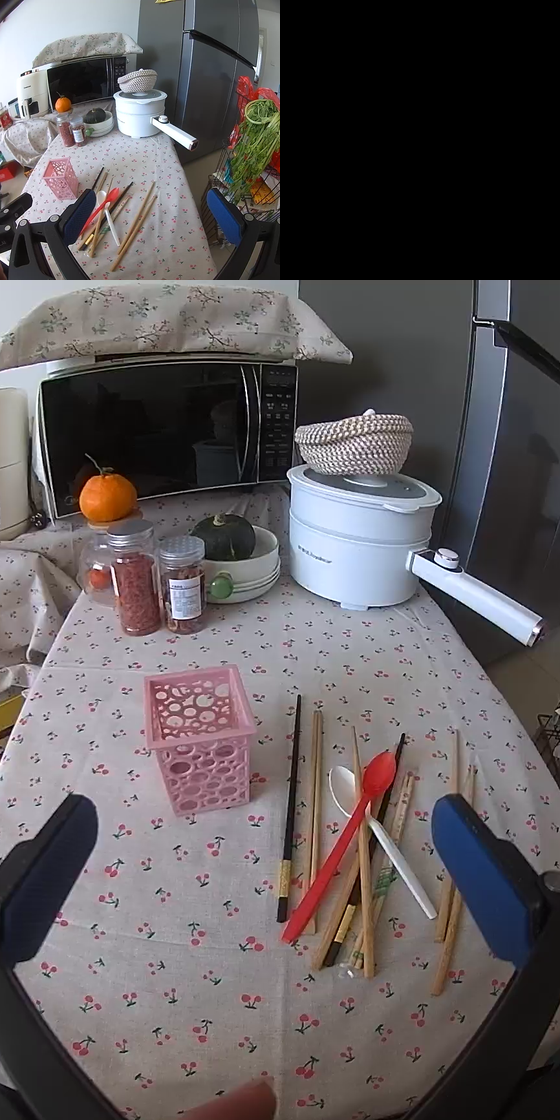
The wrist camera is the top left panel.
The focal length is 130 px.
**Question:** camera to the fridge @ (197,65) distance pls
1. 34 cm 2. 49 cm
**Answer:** 2

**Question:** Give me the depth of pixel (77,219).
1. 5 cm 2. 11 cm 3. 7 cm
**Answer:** 3

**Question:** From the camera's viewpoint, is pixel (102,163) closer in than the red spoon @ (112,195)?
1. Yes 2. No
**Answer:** 2

